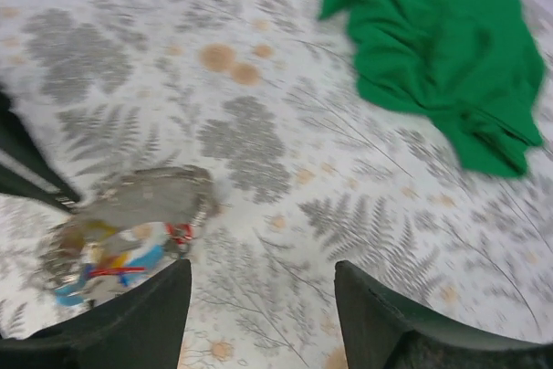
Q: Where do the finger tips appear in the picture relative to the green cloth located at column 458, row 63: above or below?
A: The finger tips appear below the green cloth located at column 458, row 63 in the picture.
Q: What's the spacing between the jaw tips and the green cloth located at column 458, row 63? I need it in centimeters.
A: Around 33.4 centimetres to the green cloth.
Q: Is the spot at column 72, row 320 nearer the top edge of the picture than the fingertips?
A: No.
